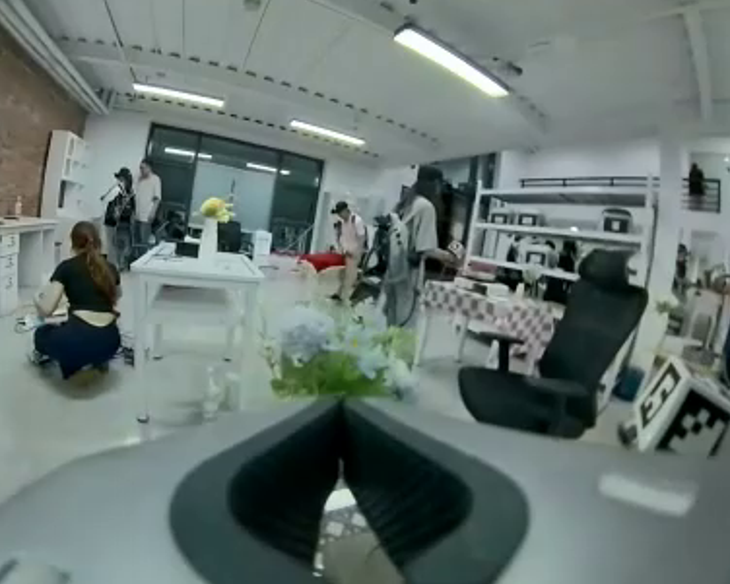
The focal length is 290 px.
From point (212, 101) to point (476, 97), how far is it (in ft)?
10.609

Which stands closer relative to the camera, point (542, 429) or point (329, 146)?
point (542, 429)

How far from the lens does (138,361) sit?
3.615 feet

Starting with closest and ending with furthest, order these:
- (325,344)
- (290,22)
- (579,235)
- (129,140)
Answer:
(325,344) → (290,22) → (579,235) → (129,140)

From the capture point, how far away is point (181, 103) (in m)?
3.269

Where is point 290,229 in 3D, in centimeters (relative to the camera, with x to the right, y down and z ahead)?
(-121.6, -100.8, 457.7)

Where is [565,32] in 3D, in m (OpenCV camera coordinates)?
(1.633, -1.924, 1.520)

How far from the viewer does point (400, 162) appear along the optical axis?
4.788 metres

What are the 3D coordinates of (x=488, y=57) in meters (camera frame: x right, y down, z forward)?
(1.200, -2.110, 2.110)

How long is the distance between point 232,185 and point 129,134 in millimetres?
1822

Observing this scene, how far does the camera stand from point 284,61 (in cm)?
252.3

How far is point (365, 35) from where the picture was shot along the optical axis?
6.725ft

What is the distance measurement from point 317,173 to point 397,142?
1395 millimetres

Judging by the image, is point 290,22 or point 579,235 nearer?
point 290,22

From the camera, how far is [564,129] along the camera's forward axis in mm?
3167

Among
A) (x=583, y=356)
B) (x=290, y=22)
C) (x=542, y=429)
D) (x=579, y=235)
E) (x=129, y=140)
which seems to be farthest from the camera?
(x=129, y=140)

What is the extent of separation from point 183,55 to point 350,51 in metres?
1.971

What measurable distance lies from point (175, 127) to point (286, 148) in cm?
176.2

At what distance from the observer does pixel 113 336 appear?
4.302 feet

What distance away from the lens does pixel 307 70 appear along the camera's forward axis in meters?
2.727

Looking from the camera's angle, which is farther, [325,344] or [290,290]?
[290,290]

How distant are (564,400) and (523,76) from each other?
9.713ft

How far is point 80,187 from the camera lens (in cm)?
302.2
